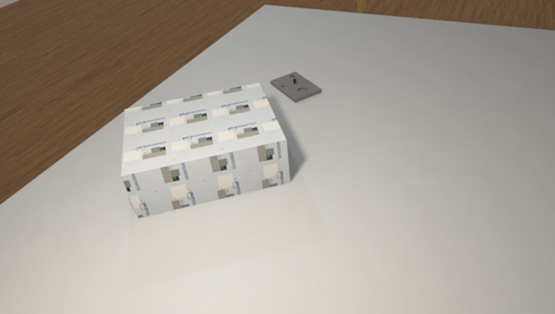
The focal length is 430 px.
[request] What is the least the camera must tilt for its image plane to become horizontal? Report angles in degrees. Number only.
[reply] 52
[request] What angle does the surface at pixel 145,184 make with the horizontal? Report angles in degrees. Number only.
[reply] 90
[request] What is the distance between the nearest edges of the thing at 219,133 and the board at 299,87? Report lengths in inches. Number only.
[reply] 3.7
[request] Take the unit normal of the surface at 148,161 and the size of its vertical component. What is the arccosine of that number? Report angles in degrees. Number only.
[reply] 0
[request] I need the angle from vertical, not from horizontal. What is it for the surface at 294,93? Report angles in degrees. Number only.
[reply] 90
